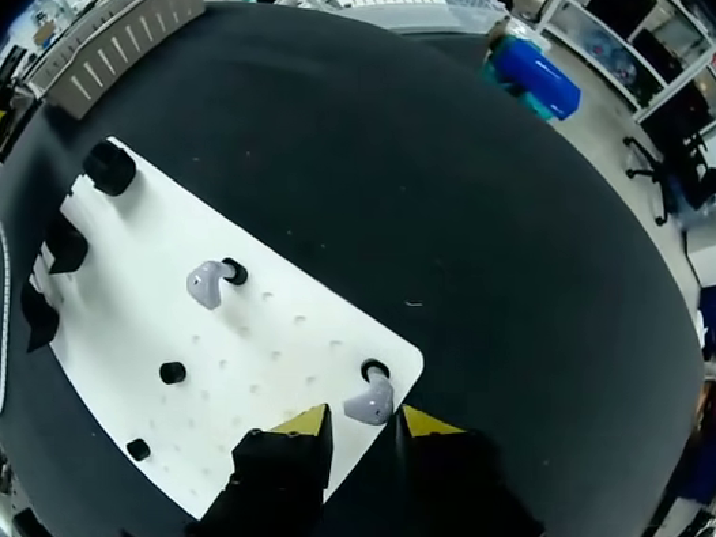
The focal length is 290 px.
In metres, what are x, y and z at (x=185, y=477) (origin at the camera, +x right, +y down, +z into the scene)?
(-0.098, 0.112, 0.105)

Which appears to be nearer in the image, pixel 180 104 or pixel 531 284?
pixel 531 284

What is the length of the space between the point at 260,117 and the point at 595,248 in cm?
25.3

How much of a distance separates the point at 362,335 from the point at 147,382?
123mm

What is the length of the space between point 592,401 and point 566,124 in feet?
5.950

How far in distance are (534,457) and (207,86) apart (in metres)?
0.358

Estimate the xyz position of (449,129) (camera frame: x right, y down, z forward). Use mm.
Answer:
(60, -95, 171)

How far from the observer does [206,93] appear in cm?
17.6

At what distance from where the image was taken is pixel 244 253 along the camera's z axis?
0.136m

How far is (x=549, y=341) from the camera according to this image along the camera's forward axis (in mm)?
140

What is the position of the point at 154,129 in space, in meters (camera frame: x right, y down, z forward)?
(-0.161, -0.116, 0.167)

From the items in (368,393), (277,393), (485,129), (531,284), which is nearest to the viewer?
(368,393)

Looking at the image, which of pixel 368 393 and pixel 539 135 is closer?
pixel 368 393

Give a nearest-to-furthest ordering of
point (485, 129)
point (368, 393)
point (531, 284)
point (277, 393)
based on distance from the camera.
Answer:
point (368, 393) → point (277, 393) → point (531, 284) → point (485, 129)

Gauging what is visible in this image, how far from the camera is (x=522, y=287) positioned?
147 millimetres

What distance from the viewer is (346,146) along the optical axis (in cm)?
16.3

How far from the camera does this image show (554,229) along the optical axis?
158 mm

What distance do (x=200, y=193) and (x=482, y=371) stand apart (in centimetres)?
19.2

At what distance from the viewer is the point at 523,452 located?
12.3 cm

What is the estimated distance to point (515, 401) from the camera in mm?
131

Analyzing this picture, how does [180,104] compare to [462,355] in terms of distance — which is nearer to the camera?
[462,355]

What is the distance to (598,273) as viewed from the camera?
0.500ft

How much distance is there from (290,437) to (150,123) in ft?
0.823
